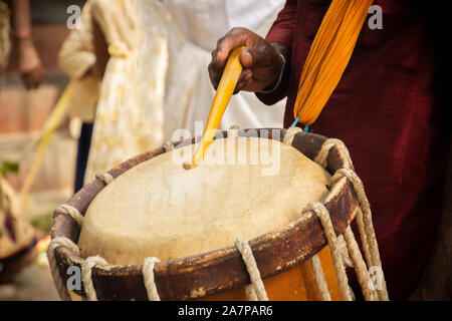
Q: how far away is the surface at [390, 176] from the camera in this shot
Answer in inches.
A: 46.4in.
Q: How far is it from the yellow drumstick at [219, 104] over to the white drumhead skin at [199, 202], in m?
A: 0.158m.
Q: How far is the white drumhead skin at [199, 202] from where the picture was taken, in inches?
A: 38.0in.
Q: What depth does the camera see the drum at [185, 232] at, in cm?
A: 92.1cm.
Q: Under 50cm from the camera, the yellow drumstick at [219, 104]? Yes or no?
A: No.
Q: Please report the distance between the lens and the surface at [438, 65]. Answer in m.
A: 1.167m.
